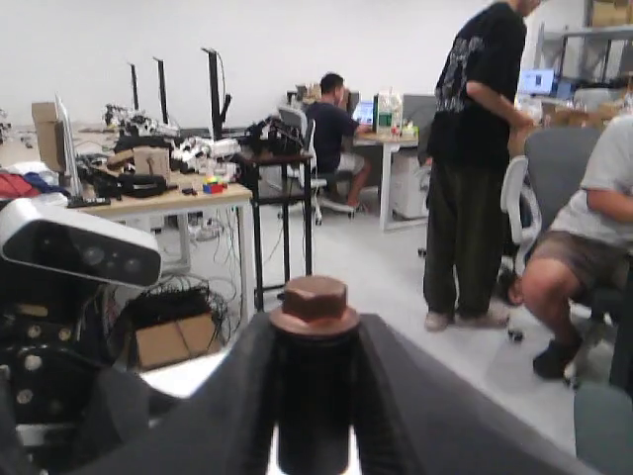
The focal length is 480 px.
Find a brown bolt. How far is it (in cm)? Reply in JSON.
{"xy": [315, 311], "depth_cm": 10.7}
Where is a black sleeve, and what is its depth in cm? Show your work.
Position in the image: (499, 58)
Edges: (483, 46), (520, 62)
Span in the image = √((520 - 483)² + (62 - 46)²) = 40 px
Real span ≈ 15.3 cm
Distance from the camera = focal length · real span / span in the image = 480 · 15.3 / 40 = 183.6 cm
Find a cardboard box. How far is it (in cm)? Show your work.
Position in the image: (176, 341)
Edges: (139, 351), (214, 332)
Span in the image = √((214 - 139)² + (351 - 332)²) = 77 px
Real span ≈ 29.2 cm
Distance from the camera = focal length · real span / span in the image = 480 · 29.2 / 77 = 182.0 cm
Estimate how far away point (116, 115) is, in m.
3.735
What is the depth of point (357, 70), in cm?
447.0
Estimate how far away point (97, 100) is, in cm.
379.1
